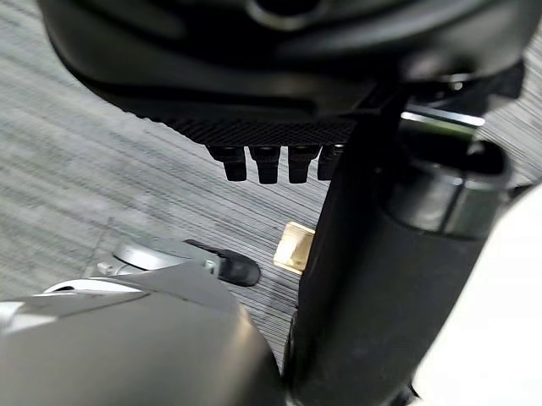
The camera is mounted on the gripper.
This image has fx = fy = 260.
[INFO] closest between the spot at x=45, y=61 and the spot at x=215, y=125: The spot at x=215, y=125
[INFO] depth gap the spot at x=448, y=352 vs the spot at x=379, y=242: 22.2 centimeters
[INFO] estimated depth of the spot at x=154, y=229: 57.2 centimeters
